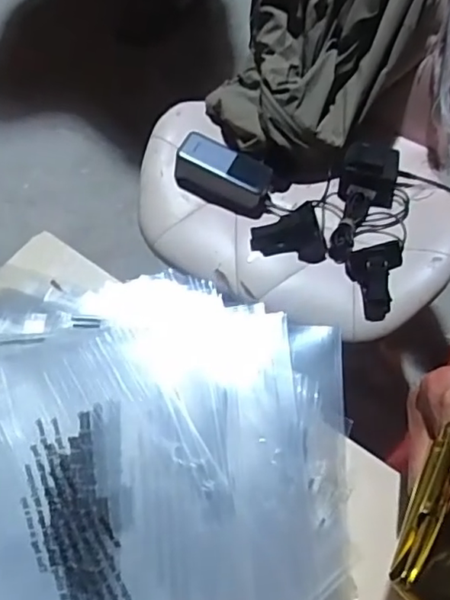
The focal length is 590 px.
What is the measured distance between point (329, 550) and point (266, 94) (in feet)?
2.145

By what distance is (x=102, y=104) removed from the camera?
58.27 inches

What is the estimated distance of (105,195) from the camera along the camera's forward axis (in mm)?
1452

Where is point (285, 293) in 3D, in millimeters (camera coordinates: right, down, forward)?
(83, -8, 799)

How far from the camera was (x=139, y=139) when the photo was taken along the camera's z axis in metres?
1.514

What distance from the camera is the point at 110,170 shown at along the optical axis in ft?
4.824

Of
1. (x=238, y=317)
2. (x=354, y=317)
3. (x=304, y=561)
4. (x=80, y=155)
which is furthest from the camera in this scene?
(x=80, y=155)

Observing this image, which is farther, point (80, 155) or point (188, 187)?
point (80, 155)

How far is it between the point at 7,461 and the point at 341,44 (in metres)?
0.696

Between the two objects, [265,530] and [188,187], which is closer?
[265,530]

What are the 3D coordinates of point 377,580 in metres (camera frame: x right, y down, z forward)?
(0.086, 0.158, 0.327)

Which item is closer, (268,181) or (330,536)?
(330,536)

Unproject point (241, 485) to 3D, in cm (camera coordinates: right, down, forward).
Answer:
(0.9, 10.2, 32.5)

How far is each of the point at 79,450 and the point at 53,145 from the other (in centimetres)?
125.3

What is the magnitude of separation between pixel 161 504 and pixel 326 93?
2.156 feet

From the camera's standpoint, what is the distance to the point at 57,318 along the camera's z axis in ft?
1.213

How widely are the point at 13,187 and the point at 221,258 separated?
80.9 cm

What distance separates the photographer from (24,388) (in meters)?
0.349

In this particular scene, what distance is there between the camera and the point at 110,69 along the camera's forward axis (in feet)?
4.726

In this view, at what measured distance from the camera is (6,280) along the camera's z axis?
1.276ft

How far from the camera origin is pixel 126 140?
1515 mm

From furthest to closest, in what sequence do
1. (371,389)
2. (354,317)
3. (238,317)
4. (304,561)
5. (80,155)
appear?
(80,155) > (371,389) > (354,317) > (238,317) > (304,561)

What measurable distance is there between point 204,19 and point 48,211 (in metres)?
0.611
